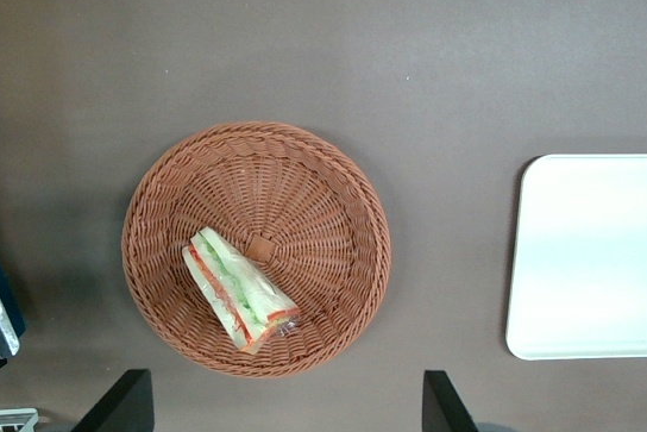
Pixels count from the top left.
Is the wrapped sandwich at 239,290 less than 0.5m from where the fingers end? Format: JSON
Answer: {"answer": true}
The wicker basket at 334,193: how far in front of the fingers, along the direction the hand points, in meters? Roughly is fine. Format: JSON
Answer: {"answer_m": 0.38}
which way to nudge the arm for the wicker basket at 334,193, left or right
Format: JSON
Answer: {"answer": "right"}
